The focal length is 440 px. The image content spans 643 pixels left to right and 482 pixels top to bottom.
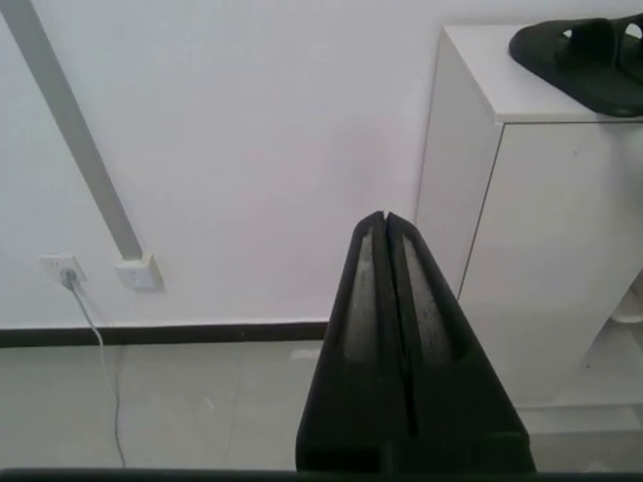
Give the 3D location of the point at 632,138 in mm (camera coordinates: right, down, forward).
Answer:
(299, -99, 400)

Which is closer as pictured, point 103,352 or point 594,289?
point 594,289

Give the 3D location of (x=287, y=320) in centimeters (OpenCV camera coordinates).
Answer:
(-7.5, 17.9, 98.7)

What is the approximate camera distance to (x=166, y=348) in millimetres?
1025

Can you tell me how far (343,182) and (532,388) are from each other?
0.493 m

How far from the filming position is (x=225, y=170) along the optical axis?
735mm

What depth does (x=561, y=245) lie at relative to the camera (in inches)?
19.42

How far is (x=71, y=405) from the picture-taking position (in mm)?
953

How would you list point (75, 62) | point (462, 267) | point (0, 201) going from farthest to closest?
point (0, 201) → point (75, 62) → point (462, 267)

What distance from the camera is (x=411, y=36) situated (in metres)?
0.598

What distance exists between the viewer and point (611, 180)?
43.2cm

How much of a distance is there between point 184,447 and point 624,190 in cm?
88.0

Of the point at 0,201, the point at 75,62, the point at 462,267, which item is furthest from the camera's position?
the point at 0,201

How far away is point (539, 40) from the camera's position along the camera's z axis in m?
0.450

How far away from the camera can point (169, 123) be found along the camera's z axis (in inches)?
26.83

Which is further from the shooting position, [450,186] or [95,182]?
[95,182]

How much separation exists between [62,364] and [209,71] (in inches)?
30.25

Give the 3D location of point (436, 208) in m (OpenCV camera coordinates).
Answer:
(0.167, -0.048, 0.628)

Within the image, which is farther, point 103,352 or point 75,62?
point 103,352

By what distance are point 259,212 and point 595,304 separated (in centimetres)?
54.8

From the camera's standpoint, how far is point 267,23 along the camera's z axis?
0.591 m

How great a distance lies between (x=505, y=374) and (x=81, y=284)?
82.5 cm

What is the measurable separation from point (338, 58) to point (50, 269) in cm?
68.4
